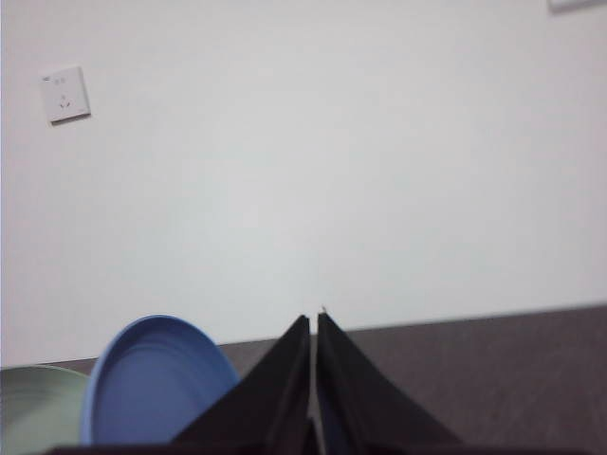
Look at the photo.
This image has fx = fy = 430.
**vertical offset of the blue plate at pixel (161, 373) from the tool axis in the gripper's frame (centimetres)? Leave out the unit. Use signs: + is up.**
-16.0

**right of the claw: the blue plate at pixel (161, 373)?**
nope

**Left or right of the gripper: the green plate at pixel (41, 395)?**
left

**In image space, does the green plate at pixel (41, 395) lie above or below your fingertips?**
below

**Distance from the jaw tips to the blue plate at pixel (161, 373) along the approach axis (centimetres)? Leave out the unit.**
17.1

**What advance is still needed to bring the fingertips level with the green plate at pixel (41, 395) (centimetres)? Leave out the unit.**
22.1

